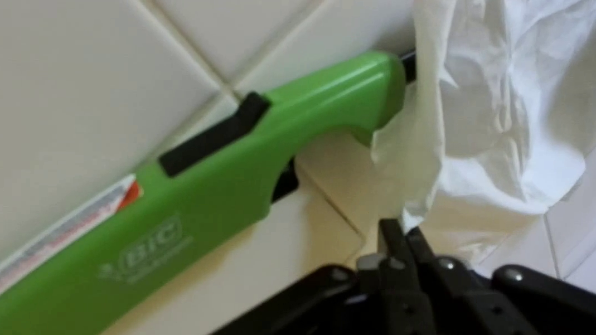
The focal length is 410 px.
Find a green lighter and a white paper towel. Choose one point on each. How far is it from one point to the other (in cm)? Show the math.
Green lighter: pixel (202, 184), depth ≈ 12.4 cm
White paper towel: pixel (502, 111), depth ≈ 16.3 cm
Difference across the image ≈ 11.2 cm
Depth difference = 16.3 − 12.4 = 3.9 cm
Distance = √(difference across the image² + depth difference²) = √(11.2² + 3.9²) = 11.9 cm
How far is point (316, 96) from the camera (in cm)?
13.5
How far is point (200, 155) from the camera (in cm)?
12.6
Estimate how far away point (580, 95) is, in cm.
25.1
